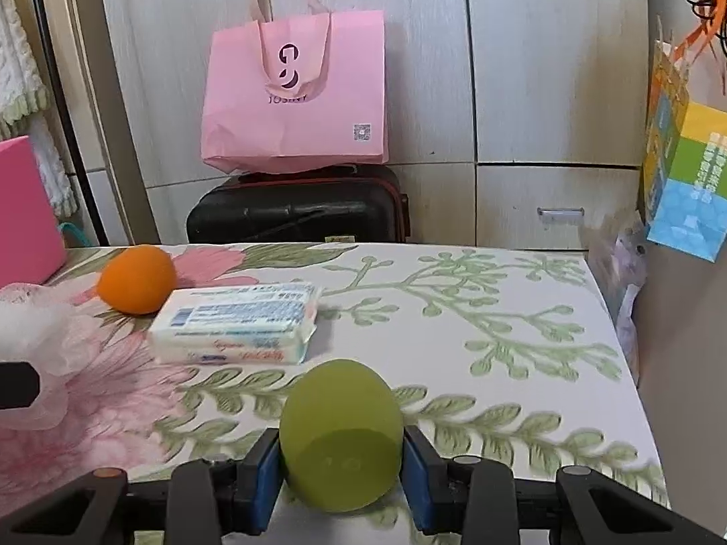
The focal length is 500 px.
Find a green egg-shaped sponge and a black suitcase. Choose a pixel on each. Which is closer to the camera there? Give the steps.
Green egg-shaped sponge: pixel (341, 422), depth ≈ 12.7 cm
Black suitcase: pixel (352, 202), depth ≈ 75.6 cm
Comparison: 12.7 < 75.6
Closer: green egg-shaped sponge
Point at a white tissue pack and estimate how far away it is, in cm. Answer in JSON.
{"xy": [233, 322], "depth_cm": 22.4}
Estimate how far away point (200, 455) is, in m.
0.188
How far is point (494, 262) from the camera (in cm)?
29.5
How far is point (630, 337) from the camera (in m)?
0.845
